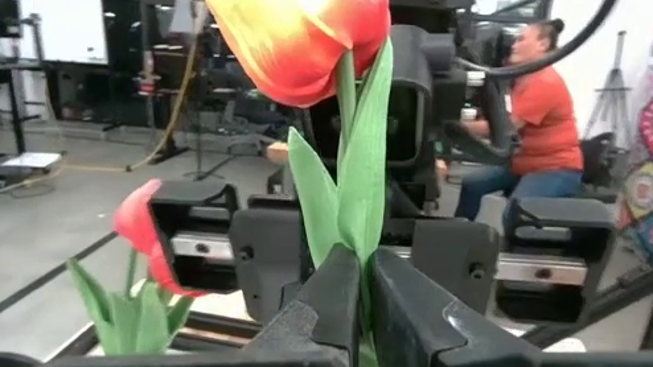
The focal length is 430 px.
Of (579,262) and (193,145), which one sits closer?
(579,262)

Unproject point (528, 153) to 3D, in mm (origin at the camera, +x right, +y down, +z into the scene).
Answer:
(1042, -153, 2217)

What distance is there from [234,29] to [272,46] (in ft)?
0.034

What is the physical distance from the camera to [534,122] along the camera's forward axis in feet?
6.989

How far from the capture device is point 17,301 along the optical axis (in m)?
2.062

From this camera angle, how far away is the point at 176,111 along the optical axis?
4.243m

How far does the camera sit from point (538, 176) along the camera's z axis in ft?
7.186

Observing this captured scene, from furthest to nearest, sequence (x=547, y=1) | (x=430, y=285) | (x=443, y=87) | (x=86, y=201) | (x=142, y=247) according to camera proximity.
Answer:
(x=547, y=1)
(x=86, y=201)
(x=142, y=247)
(x=443, y=87)
(x=430, y=285)

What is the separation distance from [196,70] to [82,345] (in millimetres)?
3940

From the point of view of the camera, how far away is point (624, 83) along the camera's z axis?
3757 millimetres

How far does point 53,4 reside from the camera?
4.933 meters

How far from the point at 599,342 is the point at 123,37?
5.245 meters

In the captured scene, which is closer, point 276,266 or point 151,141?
point 276,266

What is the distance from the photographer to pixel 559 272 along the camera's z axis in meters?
0.163

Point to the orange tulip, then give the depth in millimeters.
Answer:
(299, 17), 88 millimeters

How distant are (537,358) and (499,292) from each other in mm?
158

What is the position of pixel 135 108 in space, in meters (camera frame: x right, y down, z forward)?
(-2.261, -0.882, 5.049)

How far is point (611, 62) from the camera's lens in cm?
388.3
